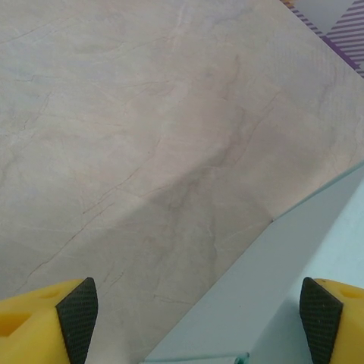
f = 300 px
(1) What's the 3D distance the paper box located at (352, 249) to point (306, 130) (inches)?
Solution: 9.9 inches.
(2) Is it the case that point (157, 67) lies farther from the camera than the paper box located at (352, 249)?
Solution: Yep.
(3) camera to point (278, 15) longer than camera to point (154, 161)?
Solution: Yep.
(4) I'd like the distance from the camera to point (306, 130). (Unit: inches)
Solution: 13.3 inches.
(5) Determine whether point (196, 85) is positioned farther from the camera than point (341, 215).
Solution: Yep.
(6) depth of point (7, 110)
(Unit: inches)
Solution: 8.1 inches.
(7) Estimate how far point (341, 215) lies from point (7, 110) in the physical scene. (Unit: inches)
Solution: 8.4 inches.
